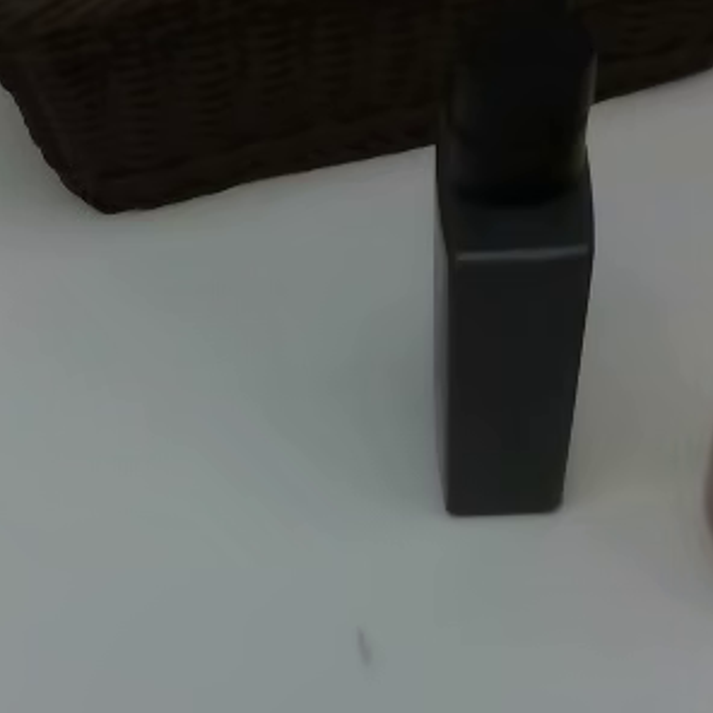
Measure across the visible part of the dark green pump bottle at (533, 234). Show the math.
Actual span ≈ 3.5 cm
Edges: (442, 234), (593, 234)
Span in pixels = 593 − 442 = 151 px
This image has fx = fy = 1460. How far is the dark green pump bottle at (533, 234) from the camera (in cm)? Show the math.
Depth = focal length × actual span ÷ span in pixels = 1460 × 3.5 ÷ 151 = 33.8 cm
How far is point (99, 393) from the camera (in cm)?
46.9
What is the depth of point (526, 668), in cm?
39.6
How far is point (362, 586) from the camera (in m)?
0.417
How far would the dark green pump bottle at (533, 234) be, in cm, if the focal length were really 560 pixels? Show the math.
Depth = focal length × actual span ÷ span in pixels = 560 × 3.5 ÷ 151 = 13.0 cm
